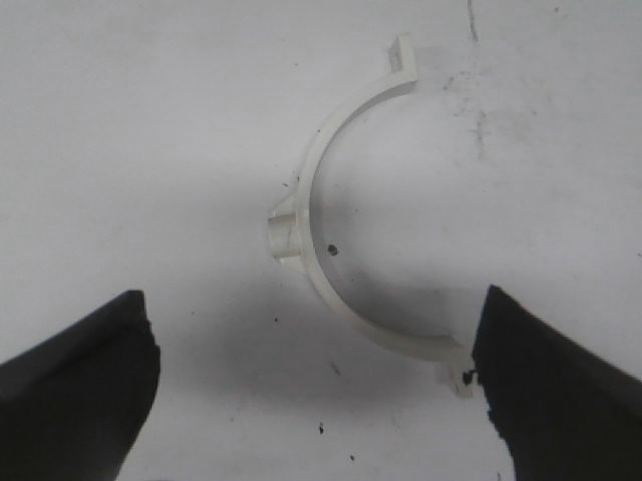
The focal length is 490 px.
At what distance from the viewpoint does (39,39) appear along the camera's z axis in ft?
0.709

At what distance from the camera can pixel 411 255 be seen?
0.713 feet

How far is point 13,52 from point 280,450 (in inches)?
8.13

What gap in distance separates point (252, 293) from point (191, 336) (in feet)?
0.103

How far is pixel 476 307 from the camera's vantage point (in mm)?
217

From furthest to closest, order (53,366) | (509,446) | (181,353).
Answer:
(181,353), (509,446), (53,366)

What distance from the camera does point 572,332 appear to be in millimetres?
218

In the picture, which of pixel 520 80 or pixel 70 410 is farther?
pixel 520 80

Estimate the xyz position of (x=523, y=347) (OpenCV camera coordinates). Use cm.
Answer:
(4.0, 2.5, 9.7)

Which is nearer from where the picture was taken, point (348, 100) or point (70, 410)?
point (70, 410)

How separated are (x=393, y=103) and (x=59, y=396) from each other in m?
0.179

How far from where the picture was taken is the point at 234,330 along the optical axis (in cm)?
21.2

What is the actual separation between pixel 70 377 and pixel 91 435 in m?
0.013

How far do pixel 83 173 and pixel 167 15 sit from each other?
0.258ft

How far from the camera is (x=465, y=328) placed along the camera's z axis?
0.216m

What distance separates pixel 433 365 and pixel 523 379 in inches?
4.83

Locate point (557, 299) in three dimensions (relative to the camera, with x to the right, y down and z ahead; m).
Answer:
(0.104, 0.036, 0.218)

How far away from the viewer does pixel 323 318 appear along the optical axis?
0.214m

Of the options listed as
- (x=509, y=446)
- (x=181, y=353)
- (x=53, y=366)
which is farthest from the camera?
(x=181, y=353)

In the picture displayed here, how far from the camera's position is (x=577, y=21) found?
0.740ft

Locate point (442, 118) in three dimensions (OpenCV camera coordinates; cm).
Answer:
(5.4, -4.5, 22.1)

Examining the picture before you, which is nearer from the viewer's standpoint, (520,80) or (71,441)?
(71,441)

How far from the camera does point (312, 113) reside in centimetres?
21.9
